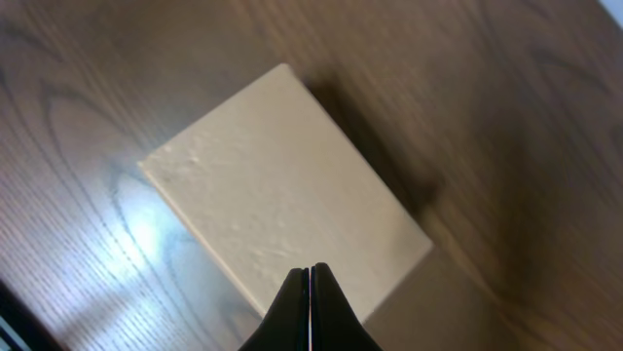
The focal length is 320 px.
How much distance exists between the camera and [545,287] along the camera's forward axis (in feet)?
1.224

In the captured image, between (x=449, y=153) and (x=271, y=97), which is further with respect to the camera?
(x=449, y=153)

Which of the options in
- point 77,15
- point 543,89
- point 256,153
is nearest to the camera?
point 256,153

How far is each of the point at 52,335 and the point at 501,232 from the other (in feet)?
1.688

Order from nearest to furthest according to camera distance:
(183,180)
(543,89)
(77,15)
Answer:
(183,180)
(77,15)
(543,89)

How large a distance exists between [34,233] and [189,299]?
180 mm

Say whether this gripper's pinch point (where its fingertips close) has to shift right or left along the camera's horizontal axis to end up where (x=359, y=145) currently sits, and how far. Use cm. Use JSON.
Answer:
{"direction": "right", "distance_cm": 5.9}

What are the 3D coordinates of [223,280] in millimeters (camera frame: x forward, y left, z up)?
(348, 94, -117)

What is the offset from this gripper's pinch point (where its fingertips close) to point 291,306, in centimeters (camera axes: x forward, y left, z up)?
(-2.8, 0.3, 0.7)

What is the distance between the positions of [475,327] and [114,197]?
1.430 ft

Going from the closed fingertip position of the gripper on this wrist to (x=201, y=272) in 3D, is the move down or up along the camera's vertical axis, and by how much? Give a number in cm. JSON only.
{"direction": "down", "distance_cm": 7.3}

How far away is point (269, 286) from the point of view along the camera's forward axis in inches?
8.87

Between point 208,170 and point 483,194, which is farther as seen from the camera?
point 483,194

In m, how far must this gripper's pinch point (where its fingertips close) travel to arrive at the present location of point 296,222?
0.153

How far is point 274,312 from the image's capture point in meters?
0.065

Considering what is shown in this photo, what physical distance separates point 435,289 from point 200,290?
0.267 m

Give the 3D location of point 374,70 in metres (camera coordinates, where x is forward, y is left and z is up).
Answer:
(0.365, -0.076, 0.120)

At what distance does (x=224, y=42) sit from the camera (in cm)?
35.4

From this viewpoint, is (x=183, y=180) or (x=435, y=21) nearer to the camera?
(x=183, y=180)

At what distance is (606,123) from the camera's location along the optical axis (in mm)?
383

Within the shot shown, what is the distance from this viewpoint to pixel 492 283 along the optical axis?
369 mm

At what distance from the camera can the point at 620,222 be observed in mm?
382

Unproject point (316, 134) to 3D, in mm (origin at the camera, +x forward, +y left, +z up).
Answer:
(254, -7, 32)

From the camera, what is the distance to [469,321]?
366 millimetres

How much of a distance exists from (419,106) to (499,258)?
0.667ft

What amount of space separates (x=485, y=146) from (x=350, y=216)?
222 mm

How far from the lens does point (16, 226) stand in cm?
33.5
